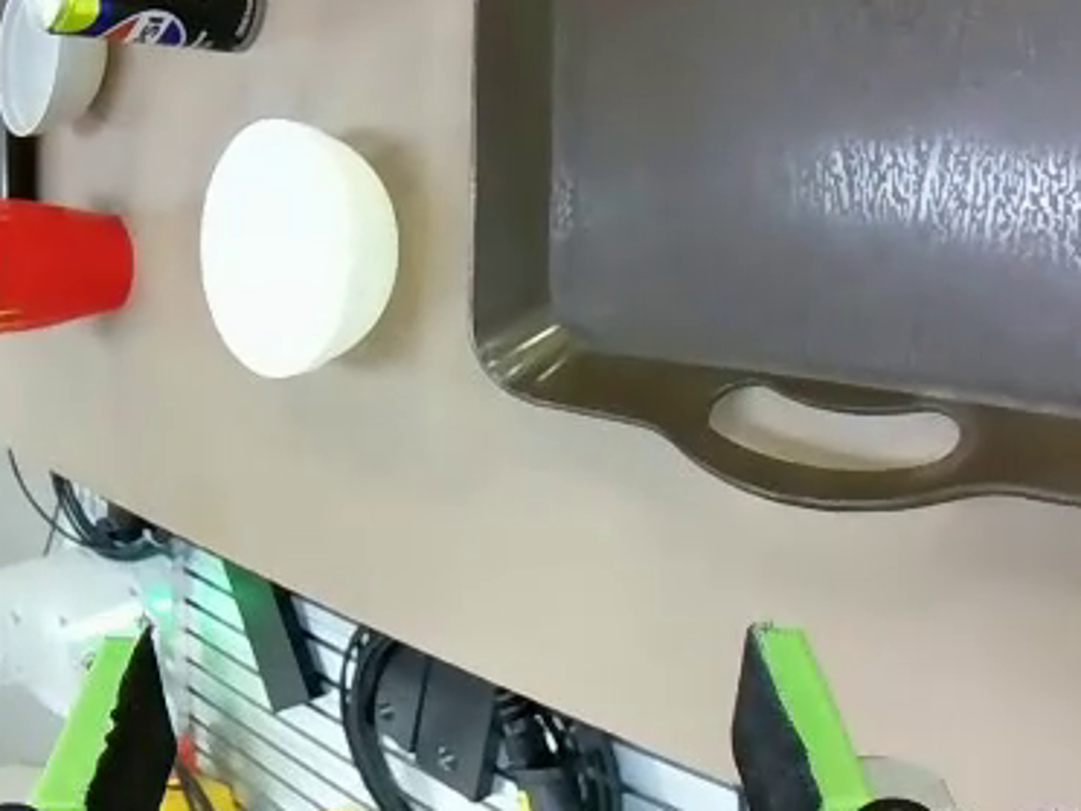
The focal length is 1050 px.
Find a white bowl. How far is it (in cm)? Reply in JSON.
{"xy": [294, 213], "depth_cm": 44.9}
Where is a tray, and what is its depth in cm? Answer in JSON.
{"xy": [896, 53], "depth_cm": 29.1}
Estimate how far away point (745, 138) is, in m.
0.333
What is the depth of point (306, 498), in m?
0.532
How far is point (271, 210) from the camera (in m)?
0.461
